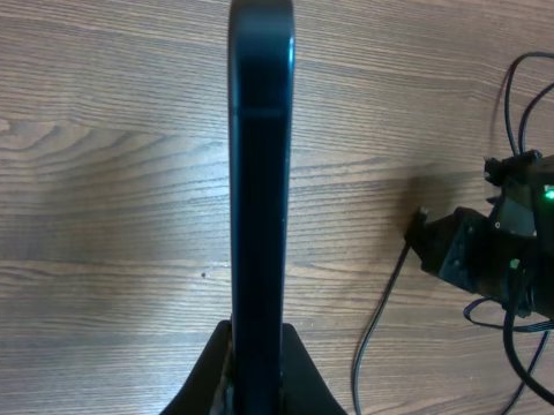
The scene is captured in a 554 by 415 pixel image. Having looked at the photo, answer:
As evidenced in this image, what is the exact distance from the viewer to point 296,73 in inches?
15.31

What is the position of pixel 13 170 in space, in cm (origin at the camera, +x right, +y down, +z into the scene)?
(-23.0, -3.3, 31.5)

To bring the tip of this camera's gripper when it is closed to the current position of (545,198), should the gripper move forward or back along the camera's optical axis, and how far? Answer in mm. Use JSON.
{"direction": "forward", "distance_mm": 159}

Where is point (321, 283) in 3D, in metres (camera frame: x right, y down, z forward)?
(0.047, 0.082, 0.407)

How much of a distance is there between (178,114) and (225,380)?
321 mm

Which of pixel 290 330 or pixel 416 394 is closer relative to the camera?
pixel 290 330

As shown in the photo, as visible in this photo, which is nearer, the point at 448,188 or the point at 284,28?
the point at 284,28

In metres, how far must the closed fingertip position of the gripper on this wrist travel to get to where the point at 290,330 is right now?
0.01

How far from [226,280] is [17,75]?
0.26 metres

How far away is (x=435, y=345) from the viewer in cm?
45.5

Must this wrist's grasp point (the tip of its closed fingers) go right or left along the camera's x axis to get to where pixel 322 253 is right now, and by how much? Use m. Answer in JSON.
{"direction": "right", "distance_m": 0.054}

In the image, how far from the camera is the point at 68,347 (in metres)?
0.33

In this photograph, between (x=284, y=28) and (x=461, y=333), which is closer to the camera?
(x=284, y=28)

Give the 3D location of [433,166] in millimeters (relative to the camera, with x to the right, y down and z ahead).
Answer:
(181, -48, 443)

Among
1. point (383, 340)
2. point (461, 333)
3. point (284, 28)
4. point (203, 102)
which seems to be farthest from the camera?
point (461, 333)

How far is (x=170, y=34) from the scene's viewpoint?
1.150ft

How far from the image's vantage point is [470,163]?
1.504 feet

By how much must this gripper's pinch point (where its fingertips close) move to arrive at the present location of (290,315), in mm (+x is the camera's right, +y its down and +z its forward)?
(19, 80, 303)

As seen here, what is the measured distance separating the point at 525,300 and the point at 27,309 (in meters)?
0.41

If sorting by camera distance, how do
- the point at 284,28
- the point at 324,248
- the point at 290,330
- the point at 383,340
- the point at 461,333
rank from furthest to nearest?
1. the point at 461,333
2. the point at 383,340
3. the point at 324,248
4. the point at 290,330
5. the point at 284,28

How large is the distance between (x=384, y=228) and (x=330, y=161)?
0.10 m

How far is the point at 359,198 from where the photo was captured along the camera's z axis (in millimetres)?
416

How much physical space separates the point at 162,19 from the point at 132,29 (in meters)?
0.03

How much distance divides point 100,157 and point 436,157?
363 millimetres

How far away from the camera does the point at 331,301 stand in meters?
0.41

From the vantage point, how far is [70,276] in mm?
332

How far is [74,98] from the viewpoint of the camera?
32.8cm
